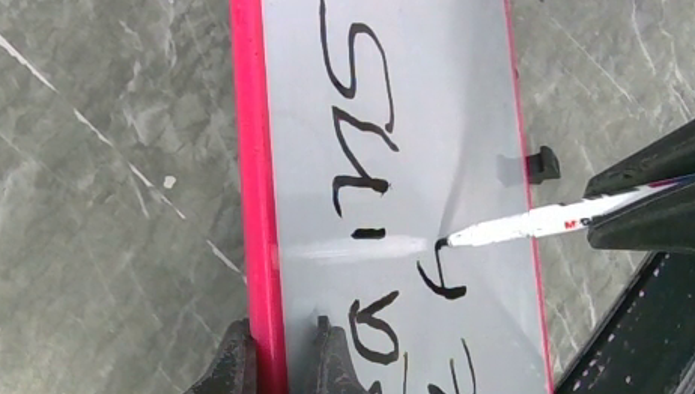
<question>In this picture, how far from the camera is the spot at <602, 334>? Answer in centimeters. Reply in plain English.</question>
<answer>The spot at <602, 334> lies at roughly 43.0cm from the camera.</answer>
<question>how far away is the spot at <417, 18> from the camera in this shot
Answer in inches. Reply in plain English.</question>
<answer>Measured from the camera, the spot at <417, 18> is 9.9in away.</answer>
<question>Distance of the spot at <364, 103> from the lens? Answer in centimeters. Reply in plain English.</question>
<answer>From where the picture was taken, the spot at <364, 103> is about 19.2cm away.</answer>
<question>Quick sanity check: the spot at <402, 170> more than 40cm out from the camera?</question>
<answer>No.</answer>
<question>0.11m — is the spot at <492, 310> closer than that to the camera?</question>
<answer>No.</answer>
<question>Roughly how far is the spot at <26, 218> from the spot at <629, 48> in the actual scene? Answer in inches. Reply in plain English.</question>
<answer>The Euclidean distance from the spot at <26, 218> to the spot at <629, 48> measures 16.5in.</answer>
